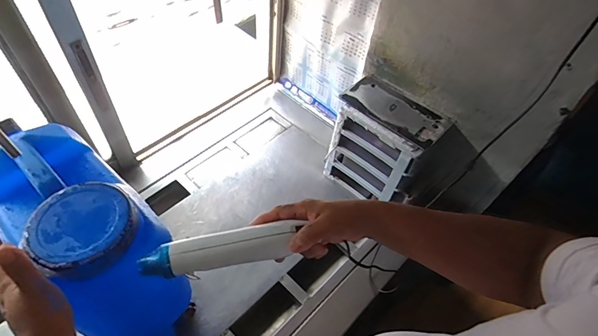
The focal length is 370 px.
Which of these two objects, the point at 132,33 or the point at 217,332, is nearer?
the point at 217,332

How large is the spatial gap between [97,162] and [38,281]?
0.288 metres

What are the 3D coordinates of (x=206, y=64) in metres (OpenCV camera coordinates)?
(-0.353, -0.395, 1.426)

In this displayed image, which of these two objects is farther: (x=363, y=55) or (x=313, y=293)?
(x=363, y=55)

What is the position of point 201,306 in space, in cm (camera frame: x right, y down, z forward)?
(-20.5, 29.2, 78.5)

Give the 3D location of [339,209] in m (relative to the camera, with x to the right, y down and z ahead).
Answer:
(0.049, 0.051, 0.453)

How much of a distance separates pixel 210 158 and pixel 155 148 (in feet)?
0.530

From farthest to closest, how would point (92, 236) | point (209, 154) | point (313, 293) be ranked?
1. point (209, 154)
2. point (313, 293)
3. point (92, 236)

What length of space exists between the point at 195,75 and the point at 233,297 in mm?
928

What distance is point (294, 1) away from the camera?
1.000 m

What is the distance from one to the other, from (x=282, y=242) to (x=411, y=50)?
1.798 ft

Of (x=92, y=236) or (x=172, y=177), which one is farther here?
(x=172, y=177)

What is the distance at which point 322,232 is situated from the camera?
0.448 metres

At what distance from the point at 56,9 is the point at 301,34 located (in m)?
0.591

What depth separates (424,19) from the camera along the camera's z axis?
28.53 inches

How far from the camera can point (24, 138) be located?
1.734 ft

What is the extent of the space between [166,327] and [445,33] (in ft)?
2.561

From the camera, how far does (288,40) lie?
110.3 centimetres

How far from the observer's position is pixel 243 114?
115.7 centimetres

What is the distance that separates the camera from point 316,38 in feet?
3.316

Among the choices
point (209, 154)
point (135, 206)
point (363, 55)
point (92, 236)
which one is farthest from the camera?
point (209, 154)

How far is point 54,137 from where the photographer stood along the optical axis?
56.1 cm

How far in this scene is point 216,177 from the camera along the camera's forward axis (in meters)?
0.990
